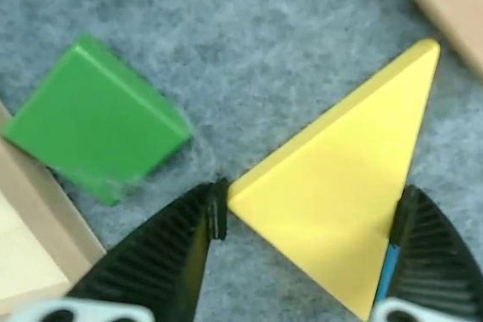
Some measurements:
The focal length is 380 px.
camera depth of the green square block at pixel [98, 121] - 0.096 meters
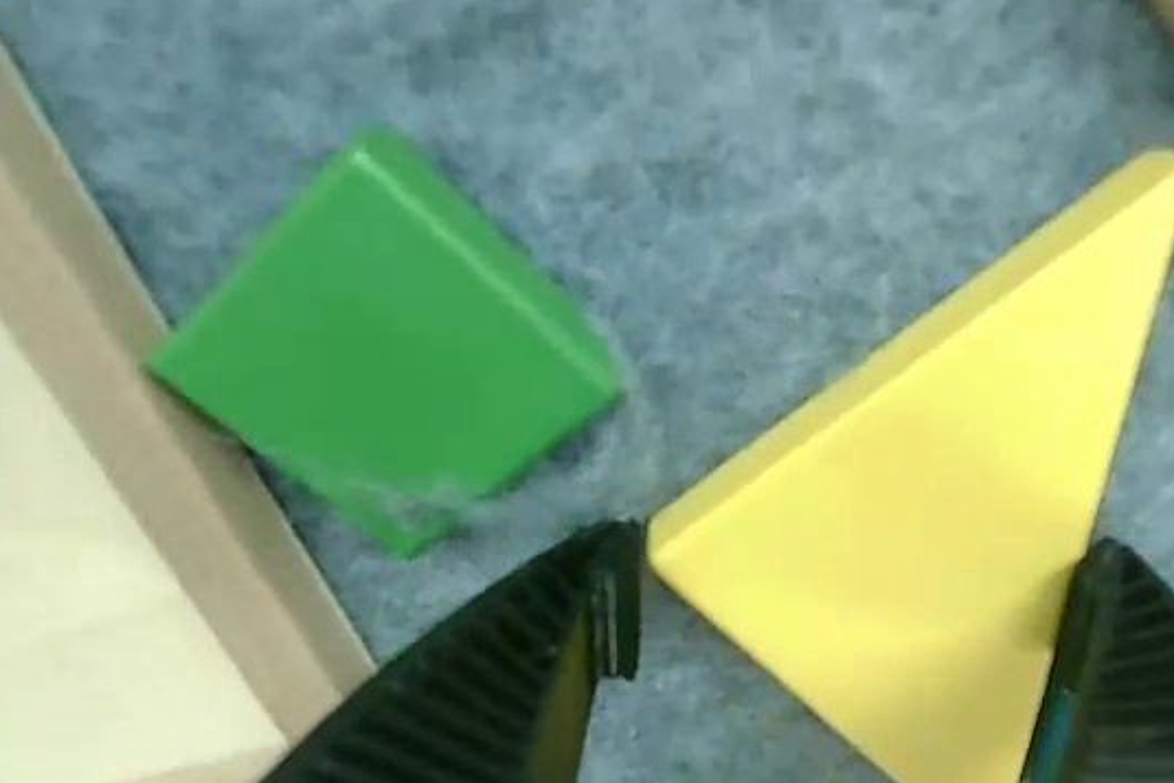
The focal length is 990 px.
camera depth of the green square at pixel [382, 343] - 0.098 meters
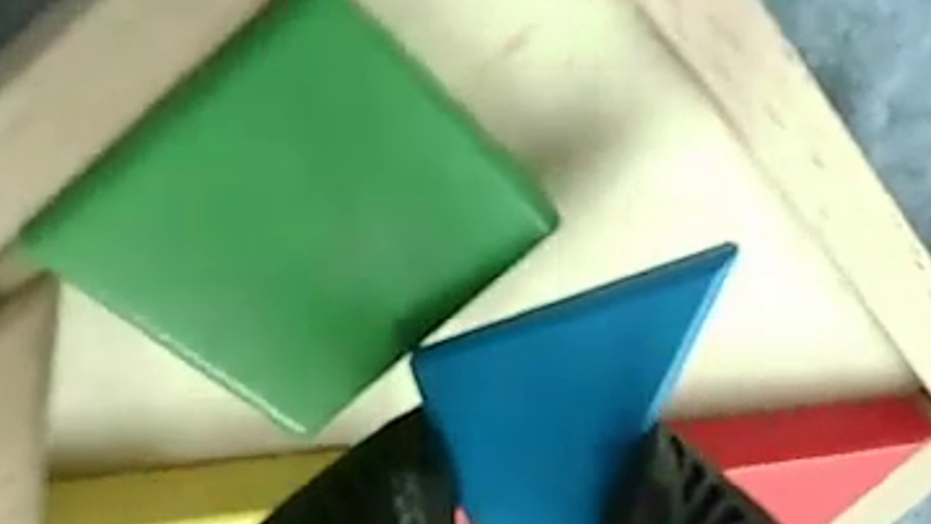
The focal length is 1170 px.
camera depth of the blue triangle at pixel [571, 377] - 0.110 meters
